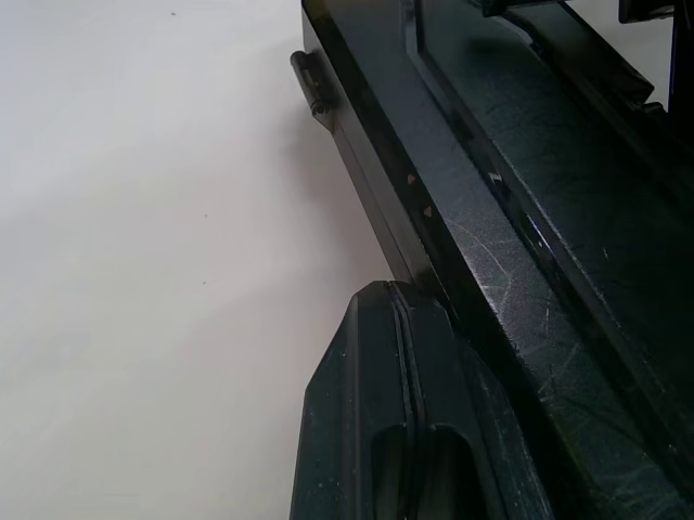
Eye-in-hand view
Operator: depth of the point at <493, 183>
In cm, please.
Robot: 8.7 cm.
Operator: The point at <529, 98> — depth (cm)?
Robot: 9.9 cm.
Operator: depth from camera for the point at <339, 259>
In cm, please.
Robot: 12.0 cm.
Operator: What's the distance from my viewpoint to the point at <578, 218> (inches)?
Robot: 3.3 in.
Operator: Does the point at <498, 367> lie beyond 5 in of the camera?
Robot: No.
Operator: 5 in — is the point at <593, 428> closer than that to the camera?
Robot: Yes.
